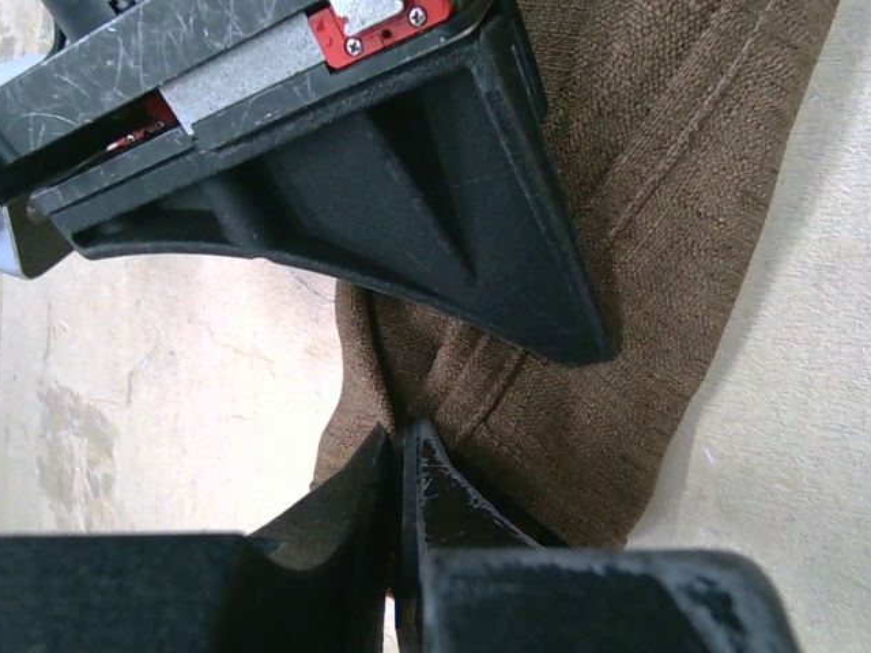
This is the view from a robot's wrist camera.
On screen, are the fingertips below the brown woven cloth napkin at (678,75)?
yes
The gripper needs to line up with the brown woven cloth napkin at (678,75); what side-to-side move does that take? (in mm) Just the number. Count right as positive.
59
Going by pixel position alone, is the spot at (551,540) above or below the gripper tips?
below
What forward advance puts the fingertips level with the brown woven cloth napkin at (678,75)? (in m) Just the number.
0.042
